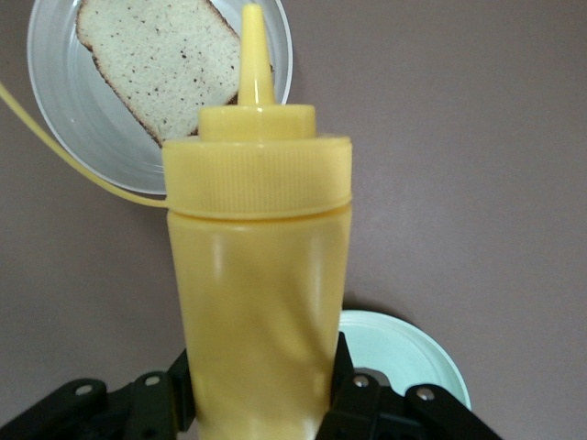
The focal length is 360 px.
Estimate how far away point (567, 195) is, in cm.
29.5
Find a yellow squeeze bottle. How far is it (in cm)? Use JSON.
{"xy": [258, 185], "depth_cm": 9.0}
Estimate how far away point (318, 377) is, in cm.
11.7
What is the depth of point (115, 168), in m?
0.279
